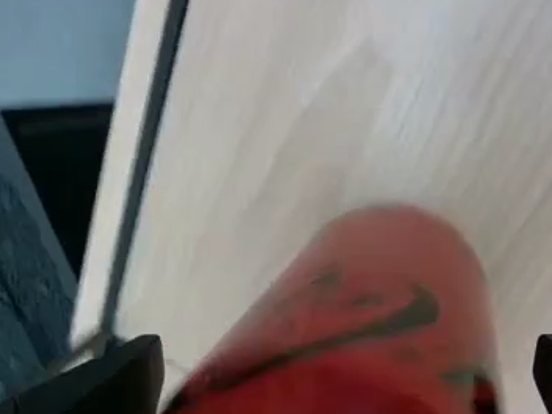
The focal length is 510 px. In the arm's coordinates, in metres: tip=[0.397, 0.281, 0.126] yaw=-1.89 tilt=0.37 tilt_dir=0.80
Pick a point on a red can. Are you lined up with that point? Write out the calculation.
Red can: pixel (330, 381)
Where the gripper would land: (349, 358)
Gap right in the picture ≈ 0.005 m (as if seen from straight overhead; perspective puts the point's pixel left of the landing spot)
Gap up in the picture ≈ 0.008 m (as if seen from straight overhead; perspective puts the point's pixel below the landing spot)
Picture right, in the arm's axes = (cos(yaw), sin(yaw)) = (cos(-1.89), sin(-1.89)) = (-0.314, -0.949)
Picture up, in the arm's axes = (-sin(yaw), cos(yaw)) = (0.949, -0.314)
Move = gap right × picture right + gap up × picture up = 0.005 × (-0.314, -0.949) + 0.008 × (0.949, -0.314) = (0.006, -0.007) m
Target = tip + move = (0.397, 0.281) + (0.006, -0.007) = (0.403, 0.274) m
Distance to move = √(0.006² + (-0.007)²) = 0.009 m
Lined up (within 0.02 m)? 0.009 < 0.02, so yes
